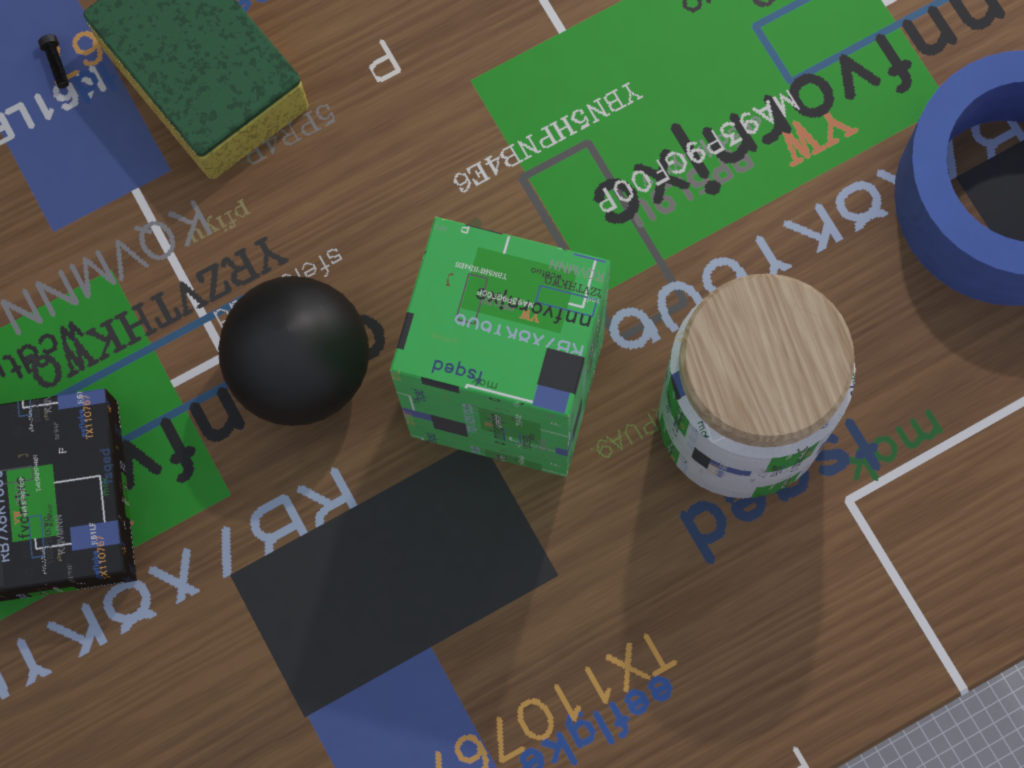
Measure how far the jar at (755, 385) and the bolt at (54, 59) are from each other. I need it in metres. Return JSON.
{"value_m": 0.384}
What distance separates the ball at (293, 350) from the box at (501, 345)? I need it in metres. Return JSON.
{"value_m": 0.109}
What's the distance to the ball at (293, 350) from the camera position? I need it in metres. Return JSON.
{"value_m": 0.841}
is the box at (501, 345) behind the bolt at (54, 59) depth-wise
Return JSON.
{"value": false}
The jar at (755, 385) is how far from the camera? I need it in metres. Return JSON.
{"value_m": 0.783}
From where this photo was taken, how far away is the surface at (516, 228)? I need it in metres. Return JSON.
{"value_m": 0.921}
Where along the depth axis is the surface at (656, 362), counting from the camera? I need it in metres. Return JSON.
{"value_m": 0.904}
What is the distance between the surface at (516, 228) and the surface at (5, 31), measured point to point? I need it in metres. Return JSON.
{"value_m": 0.267}
